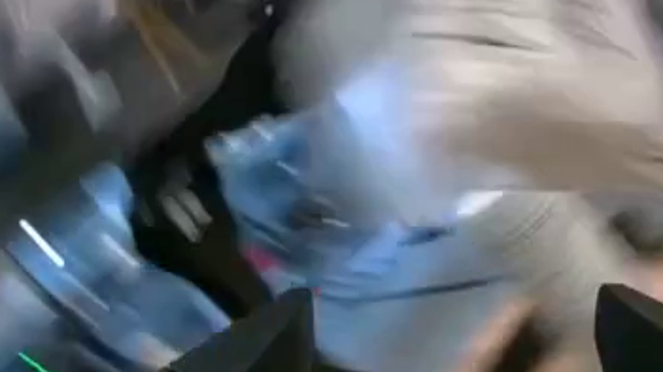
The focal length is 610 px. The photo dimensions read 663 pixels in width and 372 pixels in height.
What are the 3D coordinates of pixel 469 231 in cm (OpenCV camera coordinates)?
(13.6, 4.4, 59.3)

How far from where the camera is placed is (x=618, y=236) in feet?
2.530

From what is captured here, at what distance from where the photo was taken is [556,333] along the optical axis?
610 mm

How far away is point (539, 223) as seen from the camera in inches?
22.18

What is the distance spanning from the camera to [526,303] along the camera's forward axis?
60.8 centimetres

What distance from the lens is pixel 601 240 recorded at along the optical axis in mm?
586

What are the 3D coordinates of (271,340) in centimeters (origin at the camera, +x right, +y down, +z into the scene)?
(-0.8, 2.1, 8.3)

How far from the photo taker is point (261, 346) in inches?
3.19

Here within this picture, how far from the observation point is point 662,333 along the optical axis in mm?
79

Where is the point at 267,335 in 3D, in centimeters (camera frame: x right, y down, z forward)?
(-0.9, 2.1, 8.6)

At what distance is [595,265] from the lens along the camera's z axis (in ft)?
1.871

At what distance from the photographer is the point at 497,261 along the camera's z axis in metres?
0.589
